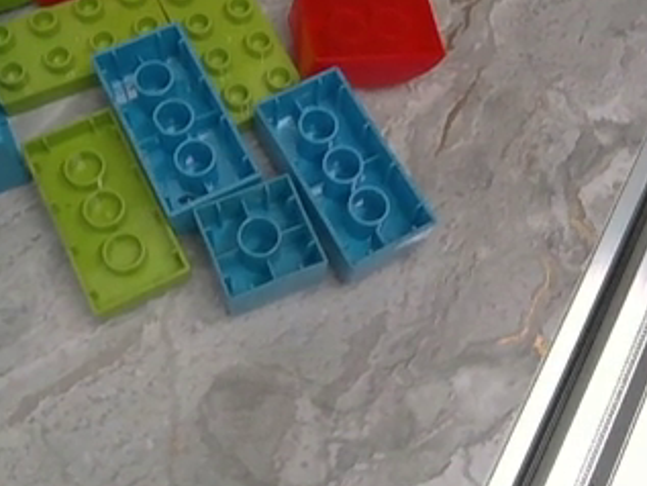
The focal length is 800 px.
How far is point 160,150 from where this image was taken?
26.0 cm

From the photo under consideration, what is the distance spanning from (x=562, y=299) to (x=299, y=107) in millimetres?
109

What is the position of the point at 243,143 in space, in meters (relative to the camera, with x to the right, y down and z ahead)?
(-0.025, -0.031, 0.252)

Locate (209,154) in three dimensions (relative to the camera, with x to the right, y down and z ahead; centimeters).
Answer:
(-3.6, -2.8, 25.4)

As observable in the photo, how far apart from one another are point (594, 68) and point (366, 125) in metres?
0.103

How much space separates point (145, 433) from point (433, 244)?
110mm

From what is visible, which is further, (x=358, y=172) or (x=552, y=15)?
(x=552, y=15)

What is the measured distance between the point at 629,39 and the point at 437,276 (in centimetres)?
12.8

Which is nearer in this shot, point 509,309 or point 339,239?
point 339,239

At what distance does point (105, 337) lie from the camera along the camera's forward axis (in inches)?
10.02

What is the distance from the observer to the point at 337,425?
25.1 cm

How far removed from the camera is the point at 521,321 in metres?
0.265

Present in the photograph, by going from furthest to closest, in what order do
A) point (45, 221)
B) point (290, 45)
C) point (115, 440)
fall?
point (290, 45)
point (45, 221)
point (115, 440)

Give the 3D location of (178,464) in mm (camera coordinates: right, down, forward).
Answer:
(-43, 65, 244)

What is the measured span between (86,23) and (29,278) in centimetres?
9.2

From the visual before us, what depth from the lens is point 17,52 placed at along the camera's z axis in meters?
0.275

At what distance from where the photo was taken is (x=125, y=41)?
0.262 meters

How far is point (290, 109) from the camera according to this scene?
267mm

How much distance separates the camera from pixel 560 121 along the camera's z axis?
0.291 meters

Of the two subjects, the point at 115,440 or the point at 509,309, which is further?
the point at 509,309

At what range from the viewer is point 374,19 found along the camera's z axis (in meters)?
0.272

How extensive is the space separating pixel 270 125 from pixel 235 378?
0.082 meters

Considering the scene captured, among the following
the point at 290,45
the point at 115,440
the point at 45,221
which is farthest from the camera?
the point at 290,45
